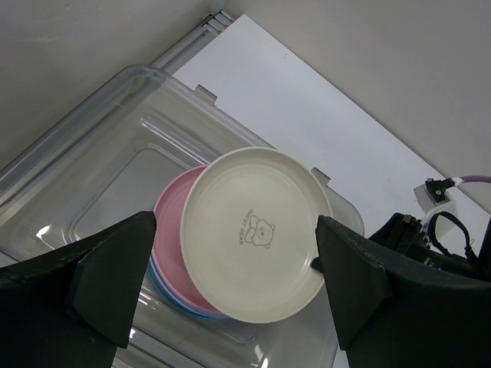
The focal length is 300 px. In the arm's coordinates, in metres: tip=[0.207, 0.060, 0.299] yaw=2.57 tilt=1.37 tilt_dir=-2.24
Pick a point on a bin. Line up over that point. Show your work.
Bin: at (92, 153)
Spot straight below the gripper: (147, 292)
Offset right in the picture ~ -0.104 m
Offset up in the picture ~ 0.180 m
Picture right, in the arm's axes = (cos(yaw), sin(yaw)) = (cos(2.57), sin(2.57)) = (-0.841, 0.541)
Picture up, in the arm's axes = (-sin(yaw), cos(yaw)) = (-0.541, -0.841)
Move = offset right * picture right + offset up * picture up = -0.104 * (-0.841, 0.541) + 0.180 * (-0.541, -0.841) = (-0.010, -0.208) m
Goal = tip + move = (0.207, 0.060) + (-0.010, -0.208) = (0.197, -0.148) m
Length of the move = sqrt((-0.010)**2 + (-0.208)**2) = 0.208 m
Lined up to begin with (within 0.02 m)? 0.208 >= 0.02, so no
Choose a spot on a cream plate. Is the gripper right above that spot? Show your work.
Cream plate: at (257, 230)
Spot straight below the gripper: (147, 292)
Offset right in the picture ~ 0.102 m
Offset up in the picture ~ 0.065 m
Picture right, in the arm's axes = (cos(yaw), sin(yaw)) = (cos(2.57), sin(2.57)) = (-0.841, 0.541)
Picture up, in the arm's axes = (-sin(yaw), cos(yaw)) = (-0.541, -0.841)
Move = offset right * picture right + offset up * picture up = 0.102 * (-0.841, 0.541) + 0.065 * (-0.541, -0.841) = (-0.121, 0.001) m
Goal = tip + move = (0.207, 0.060) + (-0.121, 0.001) = (0.086, 0.061) m
Length of the move = sqrt((-0.121)**2 + 0.001**2) = 0.121 m
Lined up (within 0.02 m)? 0.121 >= 0.02, so no
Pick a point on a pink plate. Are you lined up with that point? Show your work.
Pink plate: at (173, 222)
Spot straight below the gripper: (147, 292)
Offset right in the picture ~ 0.011 m
Offset up in the picture ~ 0.076 m
Picture right, in the arm's axes = (cos(yaw), sin(yaw)) = (cos(2.57), sin(2.57)) = (-0.841, 0.541)
Picture up, in the arm's axes = (-sin(yaw), cos(yaw)) = (-0.541, -0.841)
Move = offset right * picture right + offset up * picture up = 0.011 * (-0.841, 0.541) + 0.076 * (-0.541, -0.841) = (-0.050, -0.058) m
Goal = tip + move = (0.207, 0.060) + (-0.050, -0.058) = (0.157, 0.002) m
Length of the move = sqrt((-0.050)**2 + (-0.058)**2) = 0.077 m
Lined up (within 0.02 m)? 0.077 >= 0.02, so no
